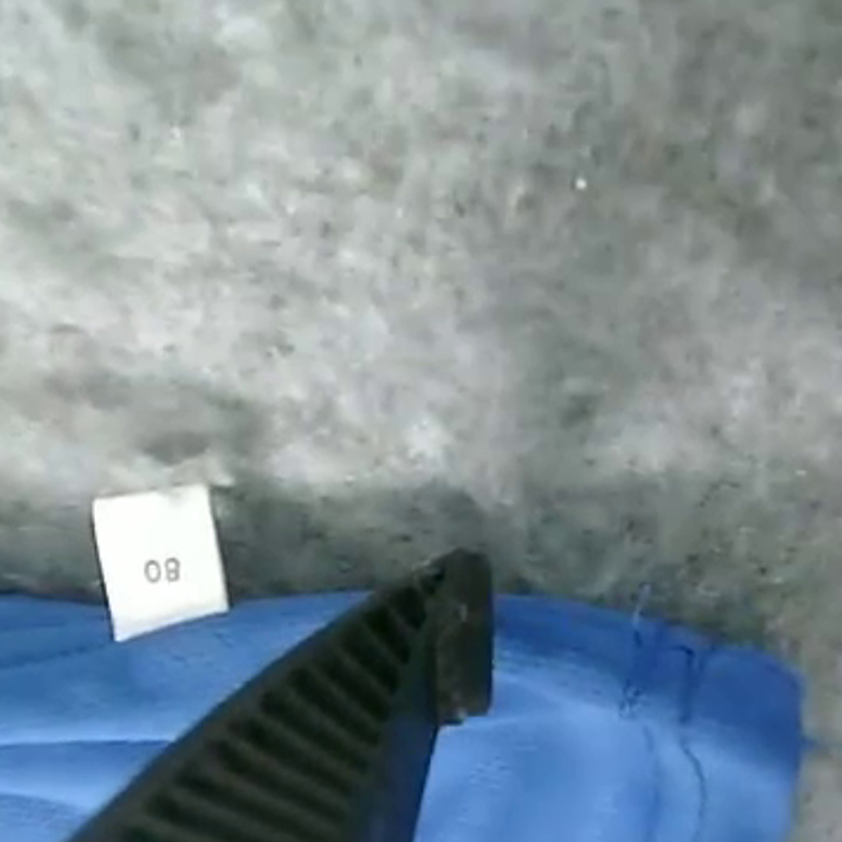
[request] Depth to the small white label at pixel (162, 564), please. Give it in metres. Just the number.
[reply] 0.137
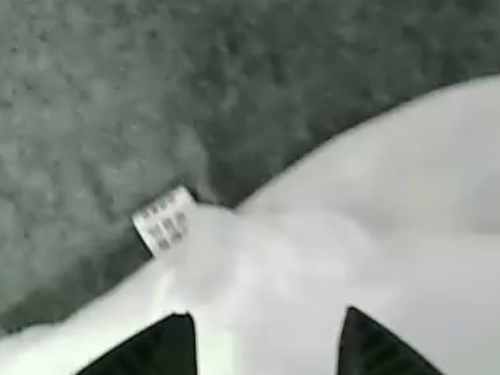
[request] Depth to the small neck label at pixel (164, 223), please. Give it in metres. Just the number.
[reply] 0.159
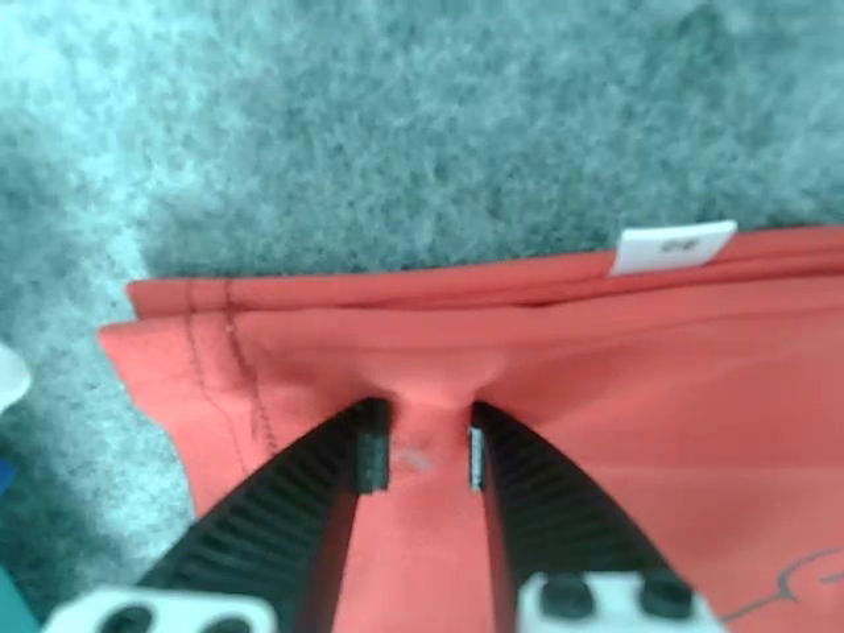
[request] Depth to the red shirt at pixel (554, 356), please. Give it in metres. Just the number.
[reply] 0.117
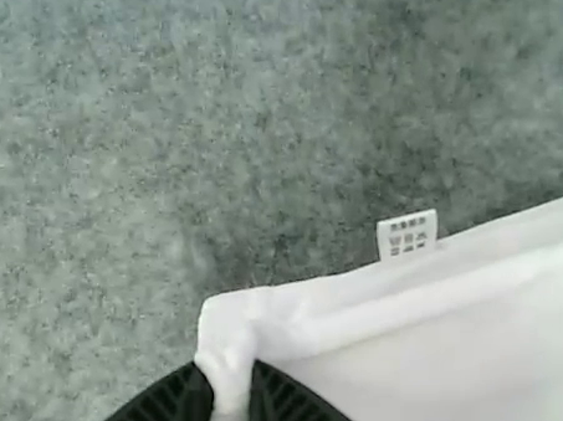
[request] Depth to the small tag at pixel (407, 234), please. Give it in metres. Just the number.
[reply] 0.146
